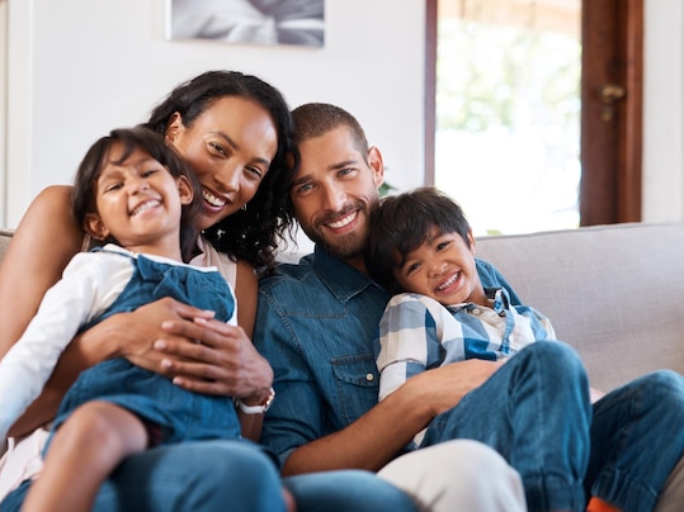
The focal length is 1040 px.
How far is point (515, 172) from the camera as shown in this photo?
14.7ft

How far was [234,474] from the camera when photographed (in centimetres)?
110

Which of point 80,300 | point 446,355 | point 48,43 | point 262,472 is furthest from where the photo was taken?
point 48,43

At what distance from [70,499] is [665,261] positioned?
166 cm

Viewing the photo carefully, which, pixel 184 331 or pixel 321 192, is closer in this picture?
pixel 184 331

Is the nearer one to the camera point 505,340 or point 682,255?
point 505,340

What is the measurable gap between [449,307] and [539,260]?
490mm

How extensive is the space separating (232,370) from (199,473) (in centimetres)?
32

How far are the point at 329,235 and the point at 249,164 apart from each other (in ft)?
0.73

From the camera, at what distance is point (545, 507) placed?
131cm

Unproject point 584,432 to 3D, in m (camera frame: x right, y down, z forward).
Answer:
(0.32, 0.23, 1.36)

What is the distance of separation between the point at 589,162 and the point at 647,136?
27cm

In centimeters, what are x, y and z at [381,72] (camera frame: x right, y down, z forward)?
(15, -70, 393)

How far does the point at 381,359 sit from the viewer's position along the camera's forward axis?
172 cm

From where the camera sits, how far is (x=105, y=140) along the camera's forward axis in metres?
1.53

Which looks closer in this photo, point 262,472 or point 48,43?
point 262,472

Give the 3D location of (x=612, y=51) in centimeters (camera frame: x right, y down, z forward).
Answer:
(116, -88, 444)

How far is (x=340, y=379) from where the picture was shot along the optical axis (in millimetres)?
1730

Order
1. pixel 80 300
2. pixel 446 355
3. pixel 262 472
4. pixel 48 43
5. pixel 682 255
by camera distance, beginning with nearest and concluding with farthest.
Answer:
pixel 262 472 < pixel 80 300 < pixel 446 355 < pixel 682 255 < pixel 48 43

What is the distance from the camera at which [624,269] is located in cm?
230

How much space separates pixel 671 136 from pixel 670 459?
2.92m

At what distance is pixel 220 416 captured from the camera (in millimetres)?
1372

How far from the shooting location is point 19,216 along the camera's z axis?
11.7 ft
